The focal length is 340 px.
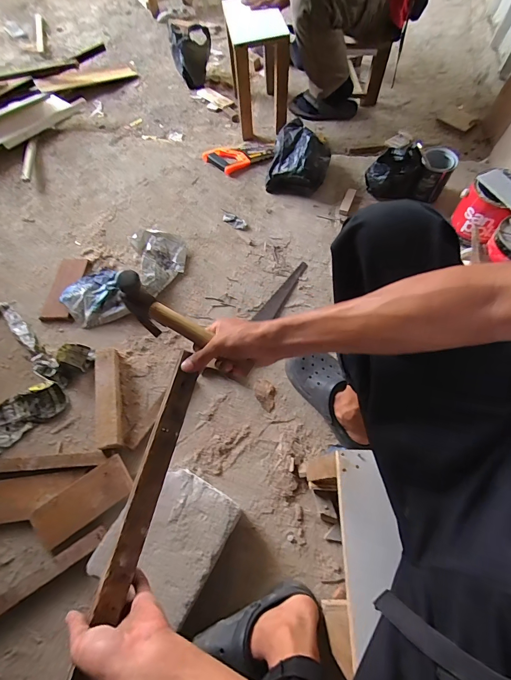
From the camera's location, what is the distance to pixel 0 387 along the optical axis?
83.9cm

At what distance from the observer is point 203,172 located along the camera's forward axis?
1140 mm

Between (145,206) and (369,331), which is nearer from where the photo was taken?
(369,331)

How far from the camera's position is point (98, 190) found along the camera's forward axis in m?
1.14

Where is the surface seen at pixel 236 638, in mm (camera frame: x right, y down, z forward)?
(-31, 483, 548)

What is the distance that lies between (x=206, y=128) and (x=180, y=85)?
303mm

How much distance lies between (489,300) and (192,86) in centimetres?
151.3

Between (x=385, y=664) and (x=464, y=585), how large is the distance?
0.11 meters

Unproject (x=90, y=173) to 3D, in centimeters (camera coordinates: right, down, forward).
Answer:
(-57.0, -57.7, 117.0)

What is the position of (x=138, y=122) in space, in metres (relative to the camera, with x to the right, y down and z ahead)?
(-0.455, -0.846, 1.315)

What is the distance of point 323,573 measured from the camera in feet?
2.15

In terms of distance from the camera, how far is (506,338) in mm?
332

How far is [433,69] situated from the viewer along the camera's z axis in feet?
4.92

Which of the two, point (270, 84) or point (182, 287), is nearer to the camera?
point (182, 287)

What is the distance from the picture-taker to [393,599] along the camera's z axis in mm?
392

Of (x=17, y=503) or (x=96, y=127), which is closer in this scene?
(x=17, y=503)

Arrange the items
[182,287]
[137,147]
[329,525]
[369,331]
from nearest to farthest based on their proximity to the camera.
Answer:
1. [369,331]
2. [329,525]
3. [182,287]
4. [137,147]

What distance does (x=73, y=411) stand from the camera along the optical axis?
0.81 m

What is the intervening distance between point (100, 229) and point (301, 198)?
0.64 m

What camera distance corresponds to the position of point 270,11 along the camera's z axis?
1.07m

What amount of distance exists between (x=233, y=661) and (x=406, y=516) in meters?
0.37

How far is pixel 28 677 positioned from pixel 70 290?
2.649 ft

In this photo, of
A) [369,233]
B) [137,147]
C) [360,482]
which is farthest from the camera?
[137,147]
